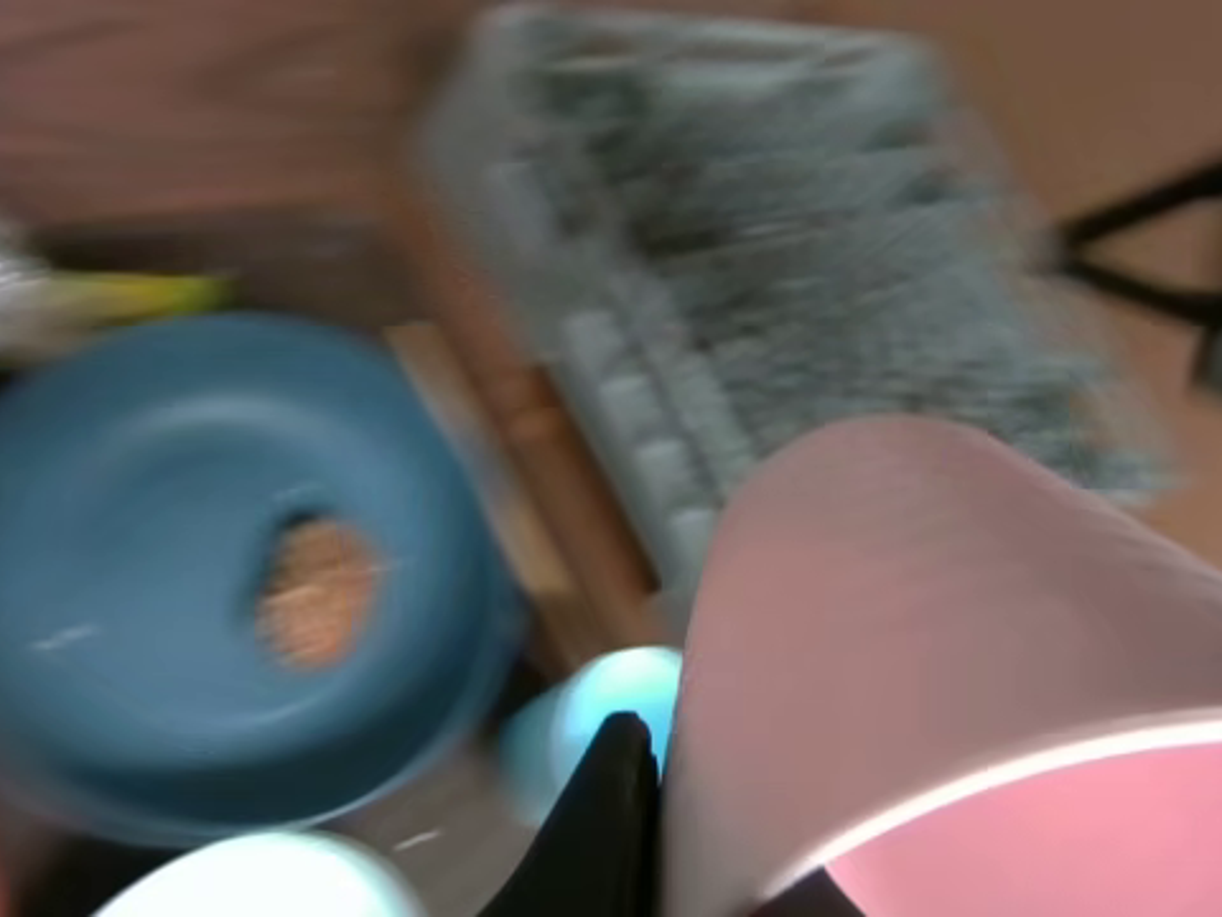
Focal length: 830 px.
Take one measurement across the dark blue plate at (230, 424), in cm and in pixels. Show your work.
True size ~ 19.2 cm
Edge pixels: (86, 352), (305, 820)
Size in the image = sqrt((305 - 86)**2 + (820 - 352)**2) = 517 px
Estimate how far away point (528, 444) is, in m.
0.465
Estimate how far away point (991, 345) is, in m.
0.768
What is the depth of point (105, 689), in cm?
30.6
